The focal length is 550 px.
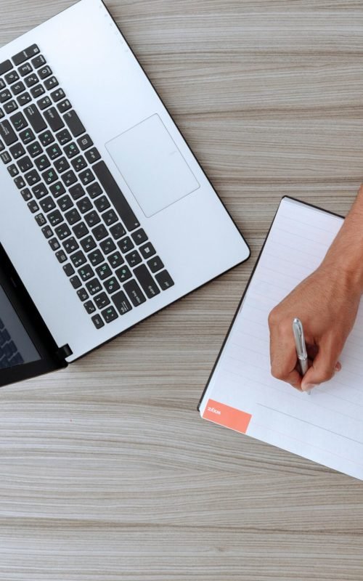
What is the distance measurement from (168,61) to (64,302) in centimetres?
37

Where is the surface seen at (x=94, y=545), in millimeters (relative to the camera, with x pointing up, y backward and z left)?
(-351, -753, 119)

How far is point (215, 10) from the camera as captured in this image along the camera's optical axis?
76 centimetres

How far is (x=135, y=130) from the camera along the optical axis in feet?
2.46

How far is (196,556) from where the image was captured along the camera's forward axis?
0.73m

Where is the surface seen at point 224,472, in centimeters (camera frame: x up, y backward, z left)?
(-24, -73, -6)

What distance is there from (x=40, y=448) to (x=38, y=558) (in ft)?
0.50

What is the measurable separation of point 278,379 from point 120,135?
15.3 inches

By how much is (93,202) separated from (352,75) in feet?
1.27

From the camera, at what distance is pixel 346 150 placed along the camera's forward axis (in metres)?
0.73

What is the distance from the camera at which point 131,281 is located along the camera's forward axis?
2.38 ft

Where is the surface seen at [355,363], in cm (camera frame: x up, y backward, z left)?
(-9, -69, -22)

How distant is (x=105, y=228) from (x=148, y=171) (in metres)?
0.10

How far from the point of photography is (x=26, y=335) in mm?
715

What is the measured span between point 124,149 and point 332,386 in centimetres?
42

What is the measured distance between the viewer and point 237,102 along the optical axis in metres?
0.75

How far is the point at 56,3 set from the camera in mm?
795

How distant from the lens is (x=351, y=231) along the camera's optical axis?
68 centimetres
